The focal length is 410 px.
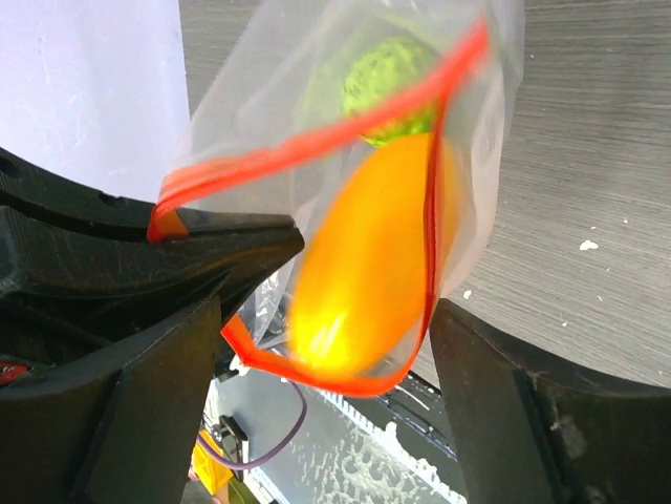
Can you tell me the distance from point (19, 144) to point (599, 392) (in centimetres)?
69.9

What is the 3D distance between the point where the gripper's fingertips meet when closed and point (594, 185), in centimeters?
21.5

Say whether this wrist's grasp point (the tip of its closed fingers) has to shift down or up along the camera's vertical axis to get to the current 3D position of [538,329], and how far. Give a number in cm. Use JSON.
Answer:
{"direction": "down", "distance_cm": 3.8}

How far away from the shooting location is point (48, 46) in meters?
0.54

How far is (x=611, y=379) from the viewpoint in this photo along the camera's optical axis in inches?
3.02

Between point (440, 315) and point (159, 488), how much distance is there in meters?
0.09

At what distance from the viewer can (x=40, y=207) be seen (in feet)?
0.36

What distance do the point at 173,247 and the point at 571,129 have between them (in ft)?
0.83

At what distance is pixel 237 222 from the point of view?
16.4 centimetres

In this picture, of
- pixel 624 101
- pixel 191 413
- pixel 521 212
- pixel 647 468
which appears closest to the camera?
pixel 647 468

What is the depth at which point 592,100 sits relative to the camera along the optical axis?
0.25 meters

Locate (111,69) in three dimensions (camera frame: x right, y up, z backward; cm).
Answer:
(-31.8, 27.2, -59.3)

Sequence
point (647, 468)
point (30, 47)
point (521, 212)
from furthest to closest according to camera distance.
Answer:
point (30, 47)
point (521, 212)
point (647, 468)

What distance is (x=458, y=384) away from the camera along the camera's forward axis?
4.63 inches

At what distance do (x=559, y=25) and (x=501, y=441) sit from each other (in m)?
0.27

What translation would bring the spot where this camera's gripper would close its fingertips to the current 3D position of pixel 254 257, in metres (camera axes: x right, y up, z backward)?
(-0.028, 0.017, -0.015)

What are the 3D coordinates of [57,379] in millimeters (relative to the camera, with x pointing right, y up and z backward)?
(-51, -23, -76)

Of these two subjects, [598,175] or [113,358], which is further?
[598,175]

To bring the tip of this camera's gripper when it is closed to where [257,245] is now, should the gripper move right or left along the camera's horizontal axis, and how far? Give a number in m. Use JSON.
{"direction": "left", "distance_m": 0.026}

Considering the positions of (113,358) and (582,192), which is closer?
(113,358)

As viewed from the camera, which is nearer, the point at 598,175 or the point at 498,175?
the point at 598,175

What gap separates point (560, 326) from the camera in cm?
30.3

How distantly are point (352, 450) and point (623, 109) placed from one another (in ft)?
1.63

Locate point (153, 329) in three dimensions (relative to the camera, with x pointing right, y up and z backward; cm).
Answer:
(-4.8, -2.0, -11.1)

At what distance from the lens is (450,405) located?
126 mm

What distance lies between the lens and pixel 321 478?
0.66 meters

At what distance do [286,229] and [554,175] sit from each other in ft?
0.67
